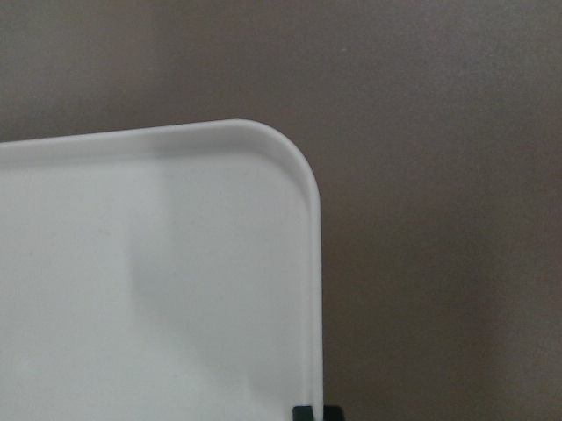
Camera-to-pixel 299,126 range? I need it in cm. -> The camera is 22.9 centimetres from pixel 299,126.
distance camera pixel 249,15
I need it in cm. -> 23.7 centimetres, roughly.
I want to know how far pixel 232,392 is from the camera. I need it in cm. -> About 19.1 centimetres from the camera.
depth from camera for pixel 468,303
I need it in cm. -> Somewhere near 20.5 centimetres.
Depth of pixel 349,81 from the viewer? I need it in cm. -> I'd estimate 22.1 centimetres.
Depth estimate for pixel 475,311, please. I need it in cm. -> The depth is 20.4 centimetres.
